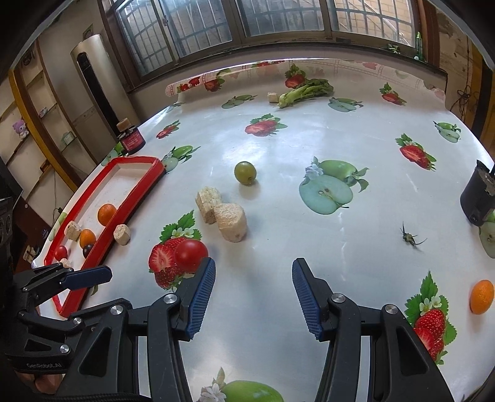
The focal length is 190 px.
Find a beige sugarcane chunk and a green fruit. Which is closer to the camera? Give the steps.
Beige sugarcane chunk: at (231, 216), depth ≈ 16.6 cm
Green fruit: at (244, 172), depth ≈ 21.3 cm
Compare the depths: 16.6 < 21.3
Closer: beige sugarcane chunk
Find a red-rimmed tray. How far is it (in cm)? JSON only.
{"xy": [155, 170], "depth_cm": 26.6}
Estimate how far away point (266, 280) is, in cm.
15.4
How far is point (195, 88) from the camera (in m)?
0.518
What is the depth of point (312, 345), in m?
0.113
